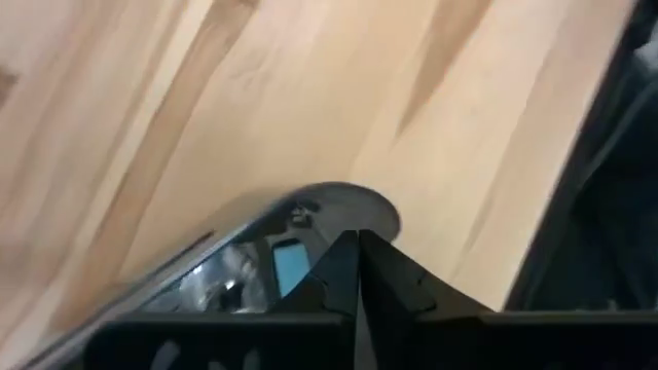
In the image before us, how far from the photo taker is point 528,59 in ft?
0.64

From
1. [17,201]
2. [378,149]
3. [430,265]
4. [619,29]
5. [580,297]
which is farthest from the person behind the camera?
[580,297]

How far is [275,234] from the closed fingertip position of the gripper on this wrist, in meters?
0.06

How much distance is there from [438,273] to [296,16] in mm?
155

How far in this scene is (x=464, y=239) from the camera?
0.20 m

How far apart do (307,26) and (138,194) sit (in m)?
0.10

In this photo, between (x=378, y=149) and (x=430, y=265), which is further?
(x=430, y=265)

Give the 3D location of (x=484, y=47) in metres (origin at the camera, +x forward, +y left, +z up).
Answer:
(0.184, -0.085, 0.078)

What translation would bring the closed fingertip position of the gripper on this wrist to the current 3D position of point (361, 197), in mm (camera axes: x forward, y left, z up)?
(60, -5, 14)

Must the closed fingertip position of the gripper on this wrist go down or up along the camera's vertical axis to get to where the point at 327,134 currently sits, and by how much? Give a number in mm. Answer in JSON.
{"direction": "up", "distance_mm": 45}

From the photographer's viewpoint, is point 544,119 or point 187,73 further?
point 544,119

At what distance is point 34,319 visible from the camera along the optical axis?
0.424ft

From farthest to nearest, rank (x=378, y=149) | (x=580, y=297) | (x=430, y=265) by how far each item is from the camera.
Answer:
1. (x=580, y=297)
2. (x=430, y=265)
3. (x=378, y=149)

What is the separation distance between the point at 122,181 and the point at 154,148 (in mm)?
18

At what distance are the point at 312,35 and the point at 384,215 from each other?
9.5 cm

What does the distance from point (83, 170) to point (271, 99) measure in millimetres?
80

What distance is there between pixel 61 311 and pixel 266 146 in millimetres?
106

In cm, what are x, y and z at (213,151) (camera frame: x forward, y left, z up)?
(14.4, 5.1, 1.6)

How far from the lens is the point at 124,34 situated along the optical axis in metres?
0.13

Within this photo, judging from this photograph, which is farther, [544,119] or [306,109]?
[544,119]

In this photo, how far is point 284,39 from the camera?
0.484ft

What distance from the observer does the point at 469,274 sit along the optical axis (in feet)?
0.66

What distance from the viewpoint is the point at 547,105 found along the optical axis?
20.4 centimetres

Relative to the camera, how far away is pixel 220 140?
0.472ft

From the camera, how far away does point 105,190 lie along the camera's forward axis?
132 mm

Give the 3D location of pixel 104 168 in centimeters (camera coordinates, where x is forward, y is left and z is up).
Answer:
(13.1, 9.0, 0.8)

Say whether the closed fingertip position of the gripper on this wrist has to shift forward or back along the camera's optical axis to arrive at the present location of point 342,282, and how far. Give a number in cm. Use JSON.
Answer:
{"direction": "back", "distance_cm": 4.0}
